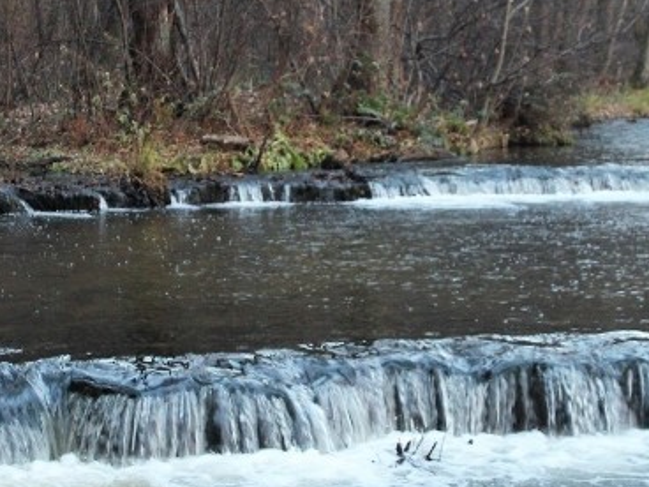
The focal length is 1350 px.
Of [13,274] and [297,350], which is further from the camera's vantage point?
[13,274]

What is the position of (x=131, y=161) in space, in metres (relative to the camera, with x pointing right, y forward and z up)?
(-2.73, 19.13, 1.16)

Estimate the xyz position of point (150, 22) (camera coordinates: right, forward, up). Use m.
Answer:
(-2.65, 20.68, 3.38)

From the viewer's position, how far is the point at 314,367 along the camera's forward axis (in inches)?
379

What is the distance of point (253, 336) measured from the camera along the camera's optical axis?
10.6m

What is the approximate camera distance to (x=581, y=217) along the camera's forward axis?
58.3 ft

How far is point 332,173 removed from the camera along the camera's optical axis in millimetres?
19791

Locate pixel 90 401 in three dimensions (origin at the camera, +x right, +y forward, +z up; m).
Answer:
(-1.57, 9.11, -1.06)

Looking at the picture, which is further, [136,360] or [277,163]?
[277,163]

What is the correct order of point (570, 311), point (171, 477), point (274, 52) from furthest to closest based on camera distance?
point (274, 52) > point (570, 311) > point (171, 477)

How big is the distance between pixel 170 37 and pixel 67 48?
5.56 ft

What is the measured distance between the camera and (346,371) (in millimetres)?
9601

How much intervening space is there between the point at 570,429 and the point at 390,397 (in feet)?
4.25

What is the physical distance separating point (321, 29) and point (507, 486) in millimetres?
15339

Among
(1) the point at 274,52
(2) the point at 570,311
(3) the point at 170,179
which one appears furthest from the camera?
(1) the point at 274,52

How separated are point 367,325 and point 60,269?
403cm

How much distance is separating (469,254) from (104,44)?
870cm

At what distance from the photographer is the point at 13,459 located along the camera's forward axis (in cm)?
891

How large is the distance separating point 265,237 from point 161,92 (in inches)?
230

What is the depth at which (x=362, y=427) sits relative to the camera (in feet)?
30.7

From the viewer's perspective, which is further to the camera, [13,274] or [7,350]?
[13,274]

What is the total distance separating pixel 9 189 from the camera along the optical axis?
1770cm

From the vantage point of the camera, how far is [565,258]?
1435 cm
